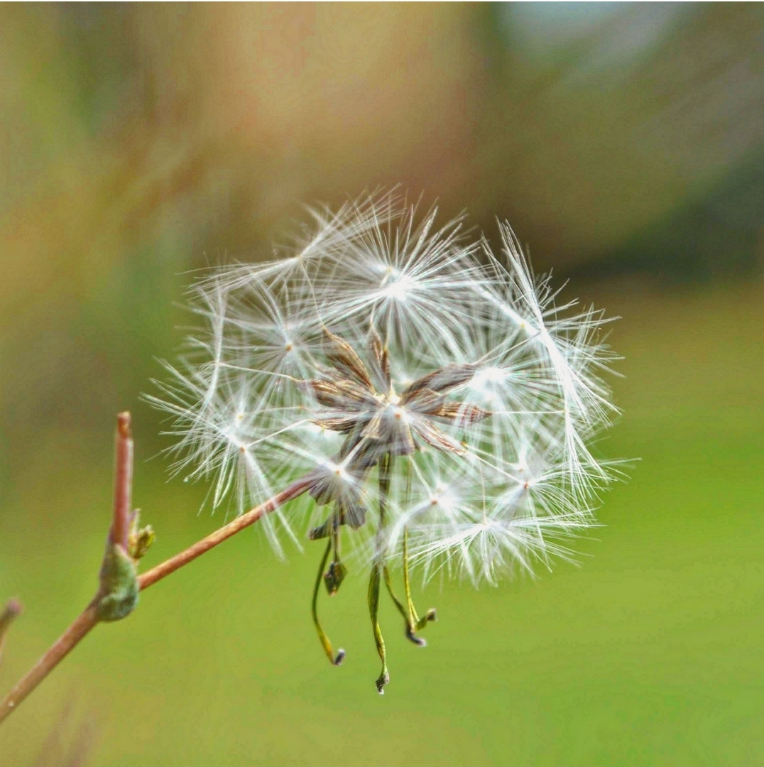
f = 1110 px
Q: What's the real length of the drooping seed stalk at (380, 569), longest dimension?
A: 0.6 in
